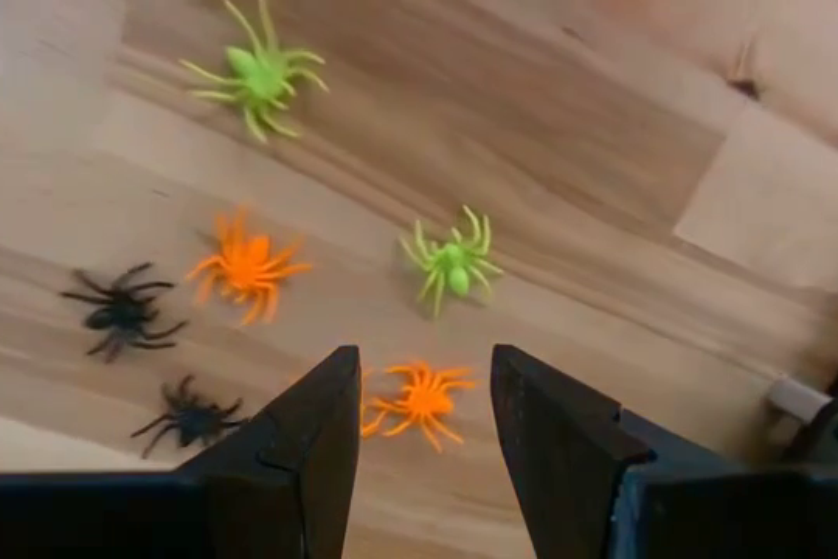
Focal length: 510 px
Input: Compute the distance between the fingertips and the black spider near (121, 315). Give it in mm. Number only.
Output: 98
